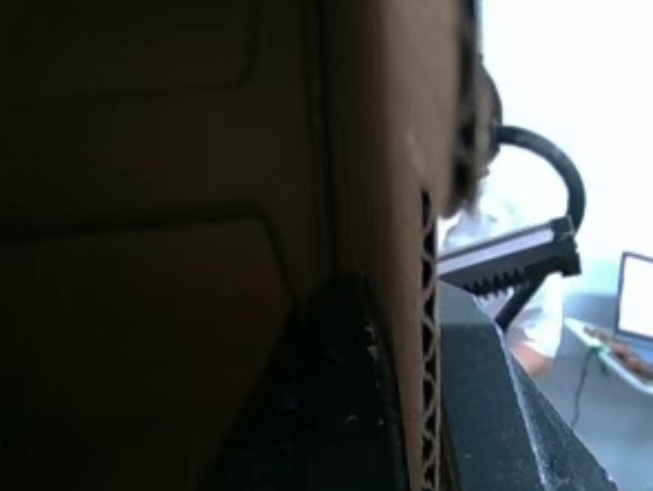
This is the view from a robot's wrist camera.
I need the actual distance from the spot at x=534, y=430 to the spot at x=322, y=337, not the on-screen one.

about 20 millimetres

i need the depth for the spot at x=322, y=337

about 78 millimetres

Depth to the spot at x=592, y=472, please.

about 68 millimetres

